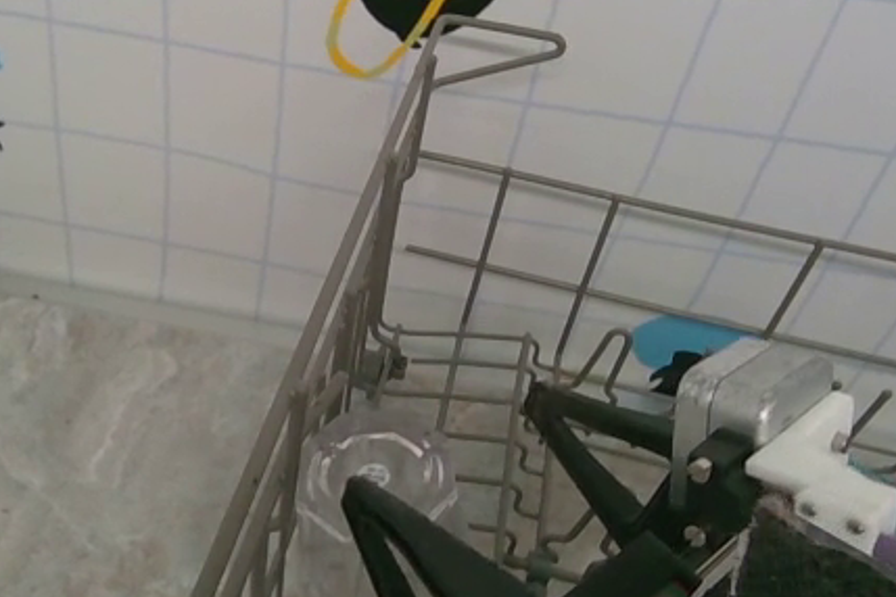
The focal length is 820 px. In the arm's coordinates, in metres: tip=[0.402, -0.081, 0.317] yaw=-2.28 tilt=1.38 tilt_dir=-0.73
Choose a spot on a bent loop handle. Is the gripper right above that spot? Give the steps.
Bent loop handle: at (496, 40)
Where the gripper would land: below the image
Gap right in the image ≈ 0.098 m
Gap up in the image ≈ 0.387 m
Image right, in the arm's axes = (cos(yaw), sin(yaw)) = (cos(-2.28), sin(-2.28)) = (-0.651, -0.759)
Image up, in the arm's axes = (-sin(yaw), cos(yaw)) = (0.759, -0.651)
Move = gap right · image right + gap up · image up = 0.098 · (-0.651, -0.759) + 0.387 · (0.759, -0.651) = (0.230, -0.326) m
Target = tip + move = (0.402, -0.081) + (0.230, -0.326) = (0.632, -0.407) m
Distance to move = √(0.230² + (-0.326)²) = 0.399 m
Lined up (within 0.02 m)? 0.399 ≥ 0.02, so no
